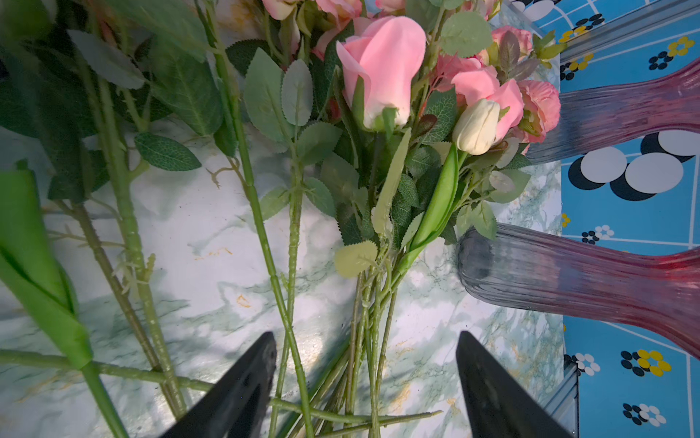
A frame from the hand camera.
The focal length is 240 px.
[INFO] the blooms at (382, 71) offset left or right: 0.013 metres to the right
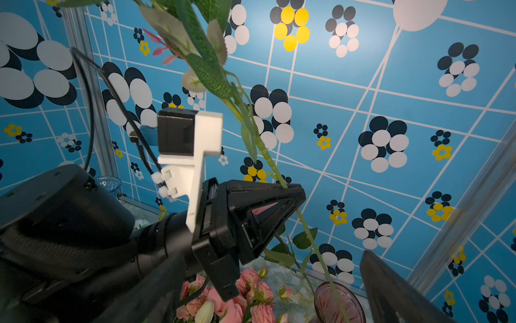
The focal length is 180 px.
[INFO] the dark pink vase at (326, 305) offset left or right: 0.119 metres to the right
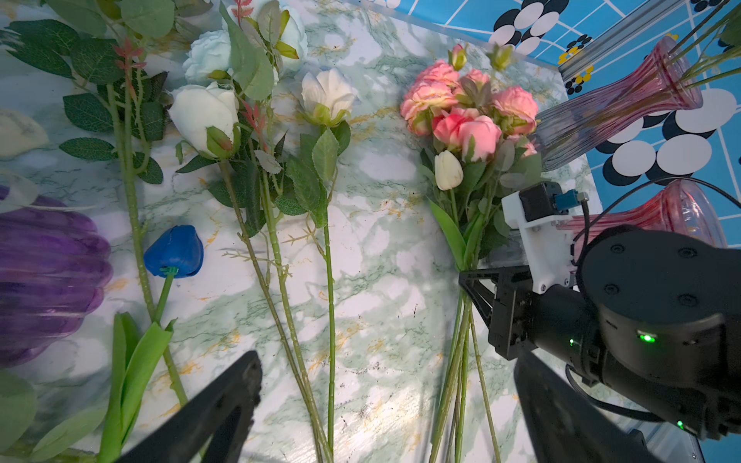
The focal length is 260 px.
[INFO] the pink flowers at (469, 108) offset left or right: 0.116 metres to the right
